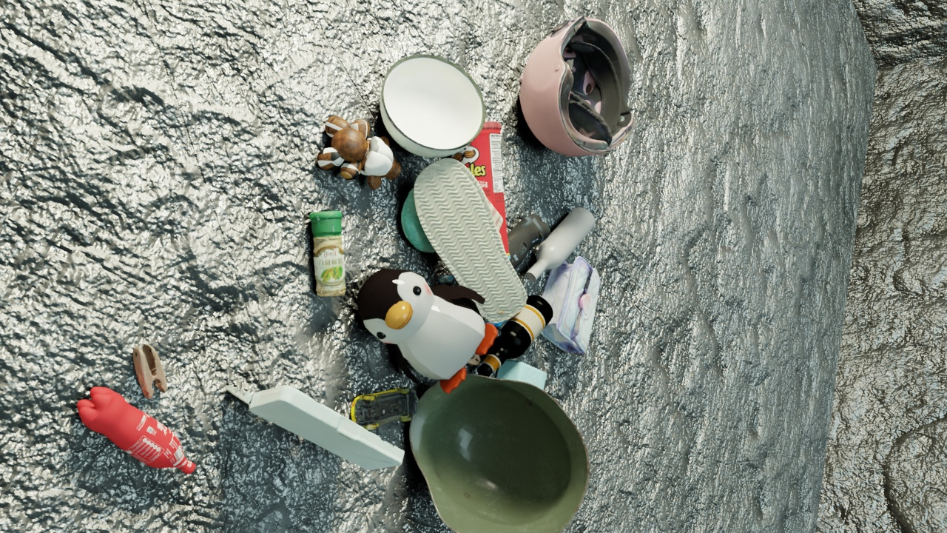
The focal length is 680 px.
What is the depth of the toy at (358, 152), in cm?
92.5
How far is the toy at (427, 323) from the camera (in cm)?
96.3
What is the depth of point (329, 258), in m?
0.87
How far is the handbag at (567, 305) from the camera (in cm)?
126.9
